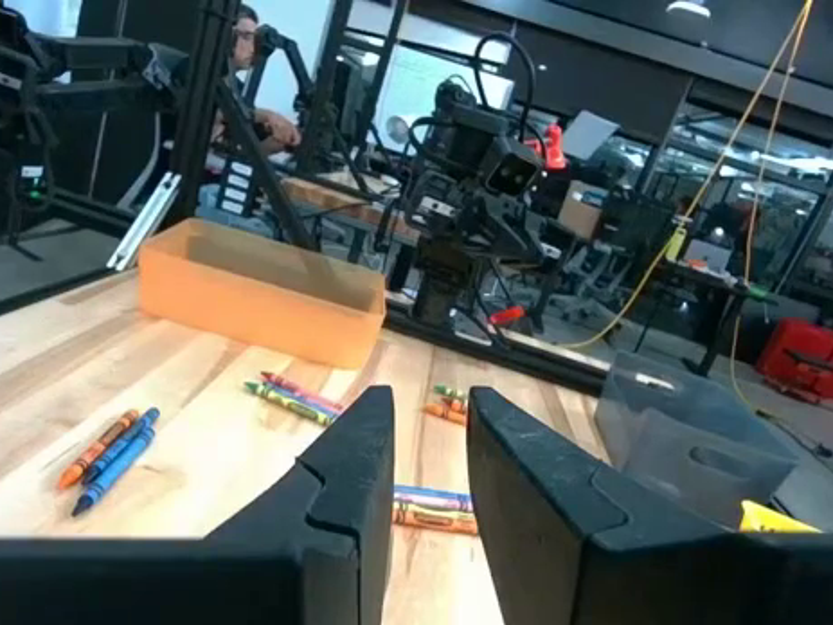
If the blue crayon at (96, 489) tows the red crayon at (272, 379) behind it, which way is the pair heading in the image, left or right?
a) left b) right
a)
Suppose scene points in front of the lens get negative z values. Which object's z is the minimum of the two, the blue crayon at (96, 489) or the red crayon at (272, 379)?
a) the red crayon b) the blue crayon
a)
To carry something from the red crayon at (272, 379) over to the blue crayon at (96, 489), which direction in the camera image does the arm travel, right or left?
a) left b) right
a)
